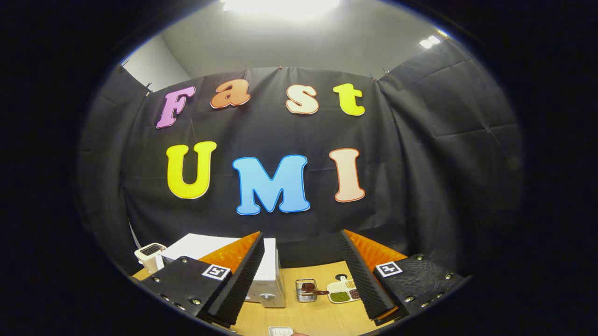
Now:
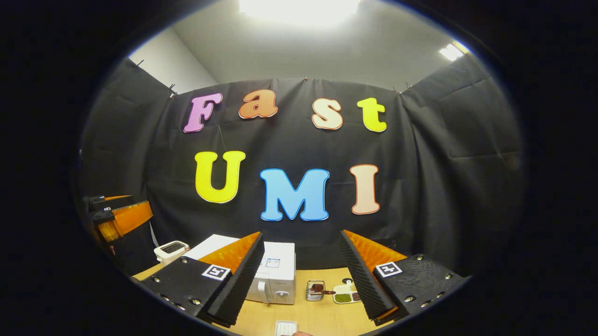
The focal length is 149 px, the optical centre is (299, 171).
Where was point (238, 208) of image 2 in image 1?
[212, 203]
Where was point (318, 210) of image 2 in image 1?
[299, 200]
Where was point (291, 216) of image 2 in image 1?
[270, 209]
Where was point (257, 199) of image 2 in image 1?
[231, 191]
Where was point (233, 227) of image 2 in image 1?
[209, 225]
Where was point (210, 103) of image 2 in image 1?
[183, 97]
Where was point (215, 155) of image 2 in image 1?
[186, 147]
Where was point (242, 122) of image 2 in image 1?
[214, 112]
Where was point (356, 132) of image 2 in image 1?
[333, 117]
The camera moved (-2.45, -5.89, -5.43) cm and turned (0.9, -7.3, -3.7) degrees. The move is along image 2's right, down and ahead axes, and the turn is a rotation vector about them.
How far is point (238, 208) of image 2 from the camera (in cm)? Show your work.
Same point in image 1: (212, 203)
Lens distortion: too large to triangulate
Depth by eye ≈ 68.6 cm
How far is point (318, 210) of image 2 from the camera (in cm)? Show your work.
Same point in image 1: (299, 200)
Lens distortion: too large to triangulate
Depth by eye ≈ 72.5 cm
